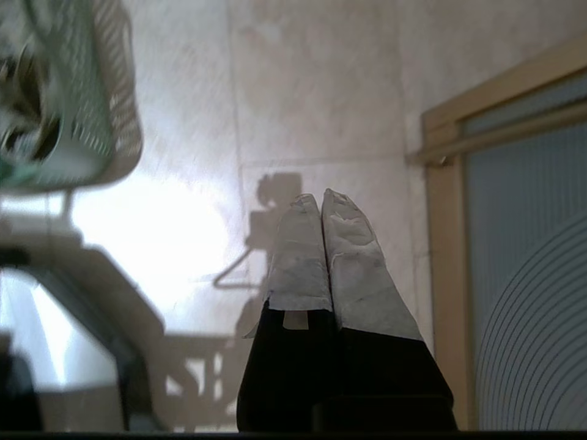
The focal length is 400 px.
Q: Which is farther away in this picture, the point at (90,404) or the point at (364,145)?
A: The point at (364,145)
Q: From where this photo was taken, how far away is the point at (550,413) (inches)?
A: ~21.7 inches
Q: Let me know the depth of the point at (473,102). Report lengths in inches.
A: ~24.8 inches
Q: What is the distance between the camera and the point at (216,310) (inches)?
A: ~28.6 inches
Q: How far away does the point at (566,366) sit from the point where this was shot (inches)?
A: ~20.5 inches
Q: quick q: the point at (208,101) under 20 inches from the cam? (yes/no)
A: No
Q: Using depth, how far is the point at (208,101) from the point at (90,404) (inches)?
A: ~20.3 inches
